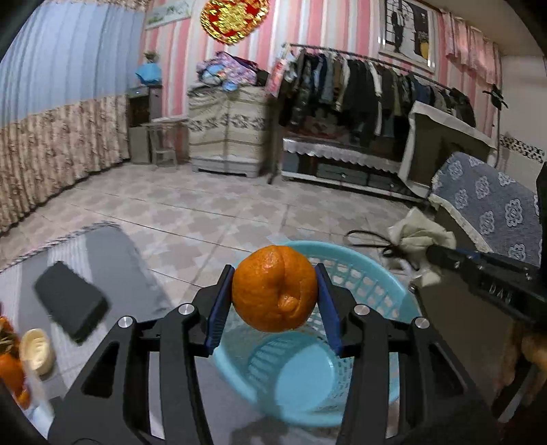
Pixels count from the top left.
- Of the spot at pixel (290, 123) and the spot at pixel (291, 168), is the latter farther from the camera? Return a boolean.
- true
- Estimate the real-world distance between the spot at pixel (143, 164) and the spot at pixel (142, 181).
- 72 cm
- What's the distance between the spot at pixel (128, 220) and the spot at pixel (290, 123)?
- 146 cm
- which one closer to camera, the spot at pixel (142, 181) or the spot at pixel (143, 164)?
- the spot at pixel (142, 181)
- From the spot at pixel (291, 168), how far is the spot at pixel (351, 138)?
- 75 cm
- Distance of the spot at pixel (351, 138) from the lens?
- 204 cm
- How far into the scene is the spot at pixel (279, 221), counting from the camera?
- 137 cm
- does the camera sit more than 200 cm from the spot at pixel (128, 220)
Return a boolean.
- false
